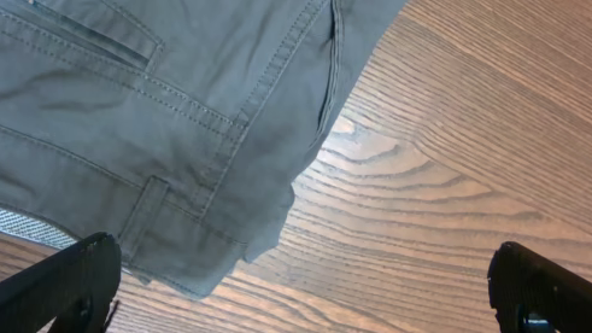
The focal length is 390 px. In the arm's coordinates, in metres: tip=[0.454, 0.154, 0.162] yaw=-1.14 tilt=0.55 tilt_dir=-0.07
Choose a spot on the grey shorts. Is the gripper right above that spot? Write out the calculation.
Grey shorts: pixel (101, 42)
Going straight down, the gripper lands at: (240, 182)
Gap right in the image ~ -0.074 m
Gap up in the image ~ 0.075 m
Image right, in the arm's axes = (cos(yaw), sin(yaw)) = (cos(-1.14), sin(-1.14)) = (0.418, -0.909)
Image up, in the arm's axes = (-sin(yaw), cos(yaw)) = (0.909, 0.418)
Move = gap right * image right + gap up * image up = -0.074 * (0.418, -0.909) + 0.075 * (0.909, 0.418) = (0.037, 0.099) m
Goal = tip + move = (0.454, 0.154) + (0.037, 0.099) = (0.491, 0.253) m
Length of the move = sqrt(0.037**2 + 0.099**2) = 0.106 m
Lined up (within 0.02 m)? 0.106 >= 0.02, so no
